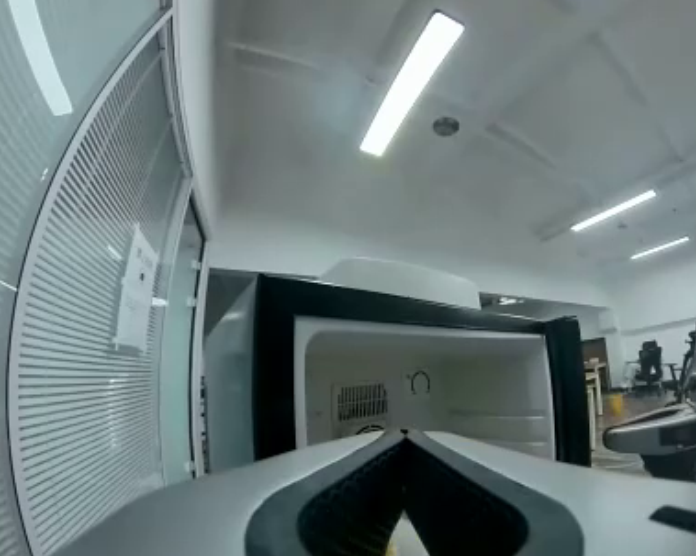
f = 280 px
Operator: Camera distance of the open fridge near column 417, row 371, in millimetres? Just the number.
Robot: 466
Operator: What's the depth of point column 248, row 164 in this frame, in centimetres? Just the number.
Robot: 303
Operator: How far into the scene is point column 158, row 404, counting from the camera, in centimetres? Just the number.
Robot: 131
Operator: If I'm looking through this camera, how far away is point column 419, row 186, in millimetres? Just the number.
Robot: 3416
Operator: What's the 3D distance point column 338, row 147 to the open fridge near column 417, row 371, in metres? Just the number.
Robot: 2.87
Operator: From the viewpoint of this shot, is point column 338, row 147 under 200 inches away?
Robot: Yes
